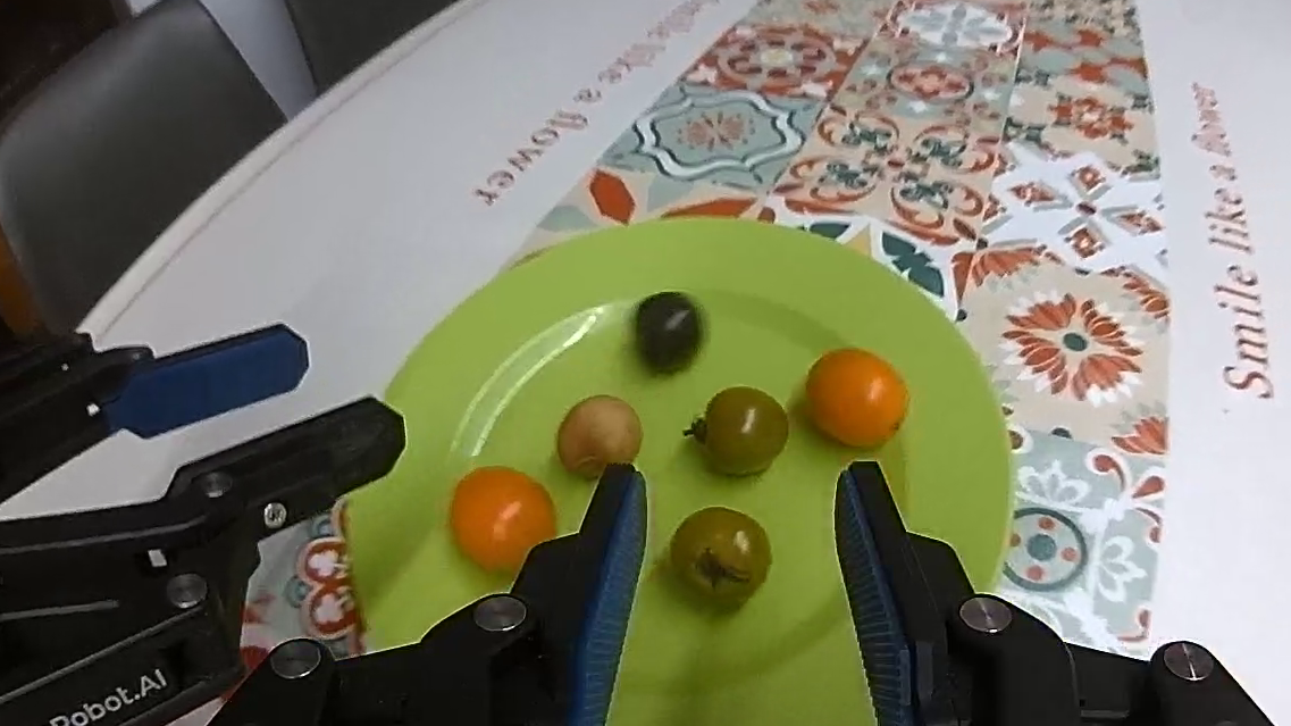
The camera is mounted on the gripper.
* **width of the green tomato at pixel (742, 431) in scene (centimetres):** 2.7
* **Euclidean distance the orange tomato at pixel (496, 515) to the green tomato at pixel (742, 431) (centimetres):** 7.9
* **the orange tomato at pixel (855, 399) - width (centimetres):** 3.3
